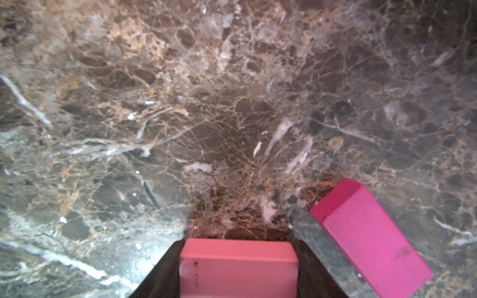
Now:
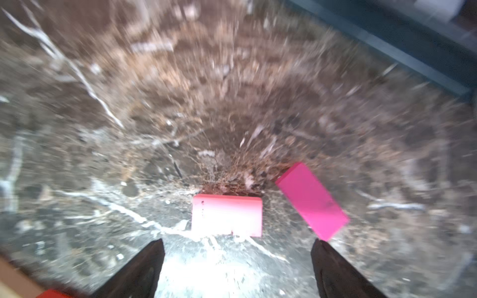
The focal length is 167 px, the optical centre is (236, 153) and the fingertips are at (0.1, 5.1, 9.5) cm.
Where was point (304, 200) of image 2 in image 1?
[362, 247]
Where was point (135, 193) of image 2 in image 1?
[83, 235]
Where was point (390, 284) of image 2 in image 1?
out of view
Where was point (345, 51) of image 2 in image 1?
out of view
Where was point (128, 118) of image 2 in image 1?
[57, 108]
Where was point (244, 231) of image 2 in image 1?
out of view
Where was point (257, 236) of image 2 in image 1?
out of view
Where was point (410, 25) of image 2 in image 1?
out of view
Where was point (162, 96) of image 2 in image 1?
[115, 69]
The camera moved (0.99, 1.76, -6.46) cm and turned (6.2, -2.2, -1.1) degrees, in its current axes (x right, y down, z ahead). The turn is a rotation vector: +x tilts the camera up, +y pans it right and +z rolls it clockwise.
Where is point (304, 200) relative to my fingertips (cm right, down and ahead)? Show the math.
In image 1: (362, 247)
Lens distortion: small
With the camera's turn undone = (362, 247) rotated by (-6.2, 2.2, 1.1) degrees = (380, 279)
Shift in y = 279 − 200 = 79 px
Pixels from centre = 279 − 153 = 126 px
Depth = (focal length × move down − pixels from centre × move ahead) ÷ shift = (167 × 1.76 − 126 × (-6.46)) ÷ 79 = (293.92 − (-813.96)) ÷ 79 = 1107.88 ÷ 79 = 14.0 cm
Right of the camera ≈ 5.7 cm
Down from the camera ≈ 3.7 cm
From the fingertips = (right, down, depth) − fingertips = (5.7, 3.7, 14.0) − (0.1, 5.1, 9.5) = (5.6, -1.4, 4.5) cm
Between the fingers? no
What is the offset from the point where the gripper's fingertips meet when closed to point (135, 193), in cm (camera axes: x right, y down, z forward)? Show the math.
In image 1: (83, 235)
Lens distortion: small
With the camera's turn undone = (83, 235) rotated by (-6.2, 2.2, 1.1) degrees = (84, 252)
Shift in y = 252 − 193 = 59 px
Pixels from centre = 252 − 153 = 99 px
Depth = (focal length × move down − pixels from centre × move ahead) ÷ shift = (167 × 1.76 − 99 × (-6.46)) ÷ 59 = (293.92 − (-639.54)) ÷ 59 = 933.46 ÷ 59 = 15.8 cm
Right of the camera ≈ -9.6 cm
Down from the camera ≈ 3.6 cm
From the fingertips = (right, down, depth) − fingertips = (-9.6, 3.6, 15.8) − (0.1, 5.1, 9.5) = (-9.7, -1.5, 6.3) cm
Between the fingers? no
